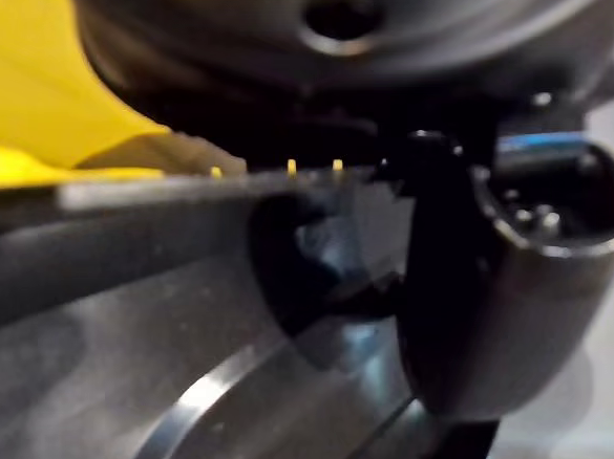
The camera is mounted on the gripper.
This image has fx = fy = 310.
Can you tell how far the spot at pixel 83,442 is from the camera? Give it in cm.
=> 8.1
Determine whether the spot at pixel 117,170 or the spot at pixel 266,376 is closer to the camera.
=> spot at pixel 266,376
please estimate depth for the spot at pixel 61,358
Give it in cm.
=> 6.5
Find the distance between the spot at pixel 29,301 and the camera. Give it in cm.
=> 6.2
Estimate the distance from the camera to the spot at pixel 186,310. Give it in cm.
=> 8.1
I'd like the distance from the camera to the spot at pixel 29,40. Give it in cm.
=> 9.8
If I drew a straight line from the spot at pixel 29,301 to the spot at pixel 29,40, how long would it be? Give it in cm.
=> 8.5
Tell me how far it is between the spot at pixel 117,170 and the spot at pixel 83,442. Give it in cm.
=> 8.1
